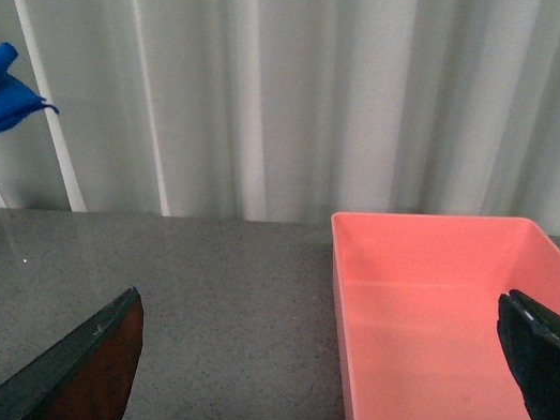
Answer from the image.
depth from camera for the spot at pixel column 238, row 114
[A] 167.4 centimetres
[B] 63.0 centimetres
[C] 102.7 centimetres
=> [B] 63.0 centimetres
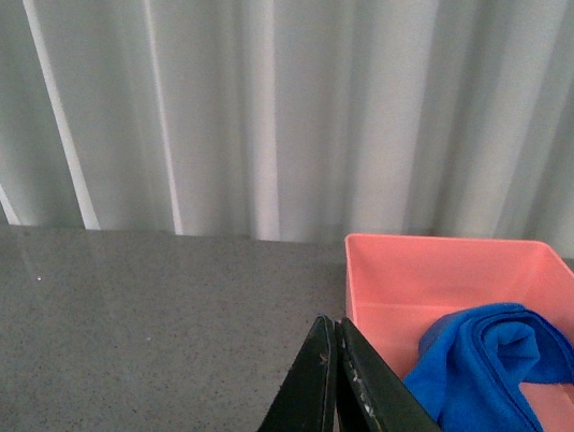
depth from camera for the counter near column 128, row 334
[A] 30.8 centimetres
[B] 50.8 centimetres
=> [B] 50.8 centimetres
